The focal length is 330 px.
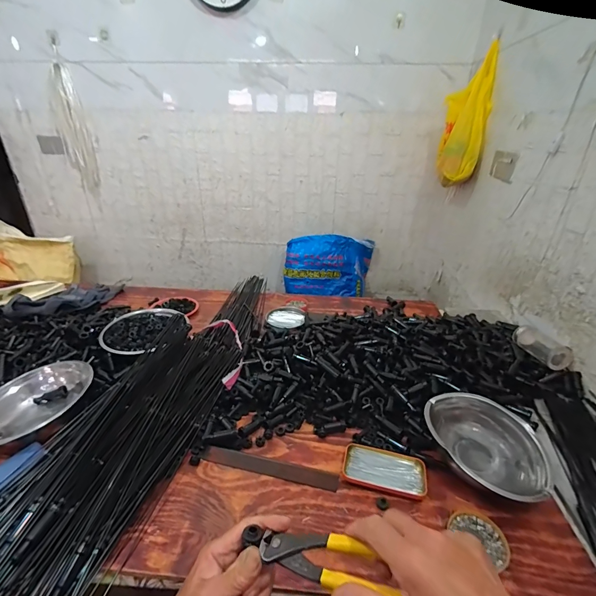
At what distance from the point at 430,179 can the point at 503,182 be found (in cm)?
57.8

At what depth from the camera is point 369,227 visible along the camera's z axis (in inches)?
77.56

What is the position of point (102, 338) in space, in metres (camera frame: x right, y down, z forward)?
(-0.530, 0.109, 0.889)

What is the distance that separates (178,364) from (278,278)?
1413 millimetres

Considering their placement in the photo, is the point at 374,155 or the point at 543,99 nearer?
the point at 543,99

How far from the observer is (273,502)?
21.87 inches

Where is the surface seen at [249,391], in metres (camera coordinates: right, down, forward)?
(-0.109, 0.213, 0.745)

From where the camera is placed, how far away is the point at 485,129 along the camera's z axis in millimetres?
1380

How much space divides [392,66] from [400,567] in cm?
197.9

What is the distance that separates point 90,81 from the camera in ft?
5.644

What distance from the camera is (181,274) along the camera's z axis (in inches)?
87.27

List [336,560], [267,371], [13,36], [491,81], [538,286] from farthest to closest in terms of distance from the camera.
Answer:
[13,36] > [491,81] > [538,286] > [267,371] > [336,560]

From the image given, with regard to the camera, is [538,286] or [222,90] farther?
[222,90]

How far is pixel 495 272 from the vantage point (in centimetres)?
125.6

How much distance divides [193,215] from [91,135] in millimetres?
676

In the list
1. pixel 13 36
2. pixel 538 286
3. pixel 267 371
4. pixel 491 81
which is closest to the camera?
pixel 267 371

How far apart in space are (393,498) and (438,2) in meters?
1.979

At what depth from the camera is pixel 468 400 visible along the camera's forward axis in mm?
647

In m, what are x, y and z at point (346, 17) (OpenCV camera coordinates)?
(0.233, -1.346, 1.572)

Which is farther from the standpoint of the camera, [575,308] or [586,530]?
[575,308]

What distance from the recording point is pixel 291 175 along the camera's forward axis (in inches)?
73.56

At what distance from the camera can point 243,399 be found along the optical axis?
733mm

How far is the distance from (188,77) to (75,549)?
1.954 m
